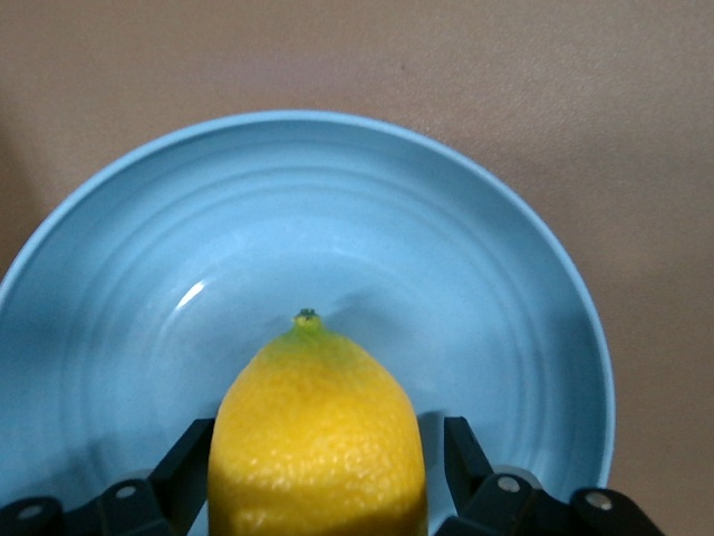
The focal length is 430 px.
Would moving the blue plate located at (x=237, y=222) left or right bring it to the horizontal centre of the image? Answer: right
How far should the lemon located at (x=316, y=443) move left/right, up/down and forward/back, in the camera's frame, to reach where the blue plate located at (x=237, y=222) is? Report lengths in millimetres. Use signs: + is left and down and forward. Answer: (+30, -54, +42)
